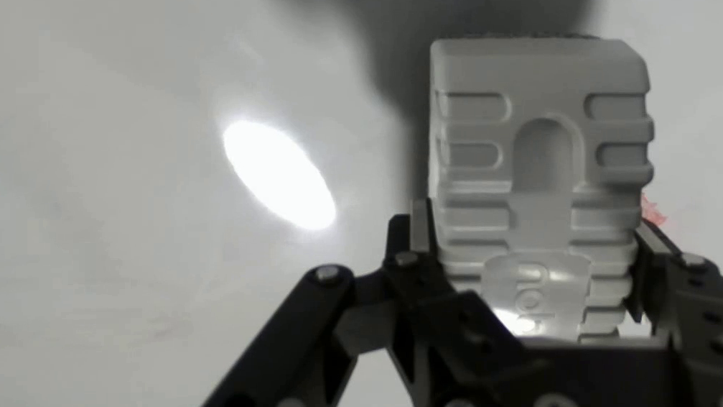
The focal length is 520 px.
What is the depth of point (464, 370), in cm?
8.7
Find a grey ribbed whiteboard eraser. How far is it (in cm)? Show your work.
Location: (542, 124)
Endpoints: (538, 336), (543, 37)
Size in pixels = sqrt((543 - 538)^2 + (336 - 37)^2) = 299 px
Actual size: about 8.4 cm
Depth = focal length * actual size / size in pixels = 520 * 8.4 / 299 = 14.6 cm
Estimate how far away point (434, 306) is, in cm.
10.1
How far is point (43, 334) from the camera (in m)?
0.22
